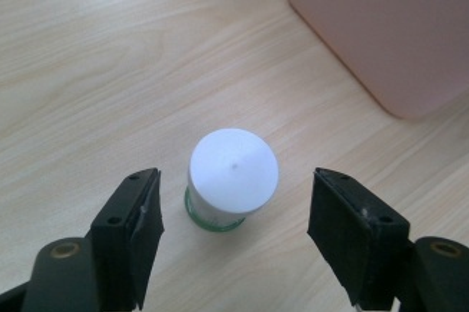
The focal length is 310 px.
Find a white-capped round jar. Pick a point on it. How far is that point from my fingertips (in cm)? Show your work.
Where the fingertips would meet: at (233, 192), depth ~ 11.4 cm
White-capped round jar: at (233, 175), depth ~ 13.4 cm
Ahead = object depth - fingertip depth = 13.4 - 11.4 = 2.0 cm
Right of the fingertips ~ 0.2 cm
Down from the fingertips ~ -0.6 cm
Distance = sqrt(ahead**2 + right**2 + down**2) = sqrt(2.0**2 + 0.2**2 + (-0.6)**2) = 2.1 cm
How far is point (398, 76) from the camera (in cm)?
19.7
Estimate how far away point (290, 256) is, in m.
0.181
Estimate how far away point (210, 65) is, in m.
0.217
